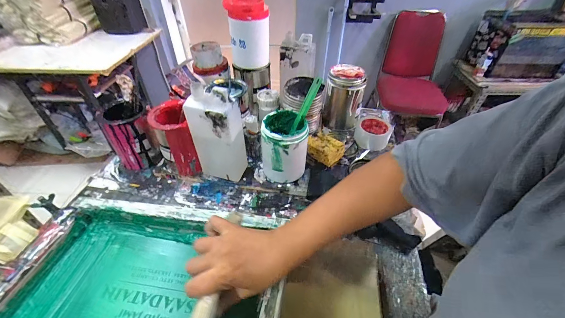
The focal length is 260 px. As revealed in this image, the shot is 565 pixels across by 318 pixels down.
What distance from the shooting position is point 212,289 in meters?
0.309

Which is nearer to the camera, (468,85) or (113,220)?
(113,220)

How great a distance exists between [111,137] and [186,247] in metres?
0.316

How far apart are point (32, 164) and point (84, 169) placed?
0.473 metres

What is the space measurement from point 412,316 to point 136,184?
2.054 ft

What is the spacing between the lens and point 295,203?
57.8 centimetres

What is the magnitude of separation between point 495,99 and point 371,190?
1.971 metres

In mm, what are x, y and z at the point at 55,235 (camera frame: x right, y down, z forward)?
(-418, 140, 470)

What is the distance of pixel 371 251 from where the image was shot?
499 millimetres

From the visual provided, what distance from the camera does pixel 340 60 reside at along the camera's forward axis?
2.247 metres

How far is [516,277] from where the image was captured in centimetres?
21.3

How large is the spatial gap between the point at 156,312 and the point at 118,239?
0.176 meters

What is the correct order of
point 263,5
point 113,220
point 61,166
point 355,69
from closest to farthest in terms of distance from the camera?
1. point 113,220
2. point 263,5
3. point 355,69
4. point 61,166

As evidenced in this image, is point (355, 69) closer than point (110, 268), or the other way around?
point (110, 268)

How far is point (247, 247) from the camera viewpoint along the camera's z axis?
0.334m

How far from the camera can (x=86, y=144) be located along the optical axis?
166.4 cm

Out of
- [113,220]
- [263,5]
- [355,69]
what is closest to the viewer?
[113,220]

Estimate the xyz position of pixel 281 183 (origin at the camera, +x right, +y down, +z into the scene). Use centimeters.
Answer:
(-0.3, 5.6, 59.3)

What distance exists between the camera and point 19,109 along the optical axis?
156.7cm

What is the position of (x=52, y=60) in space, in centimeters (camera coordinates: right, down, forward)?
(-144.8, -61.7, 160.5)

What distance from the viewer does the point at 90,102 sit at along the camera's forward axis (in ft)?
4.745

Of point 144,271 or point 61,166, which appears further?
point 61,166

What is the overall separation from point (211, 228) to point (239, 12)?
52.2cm
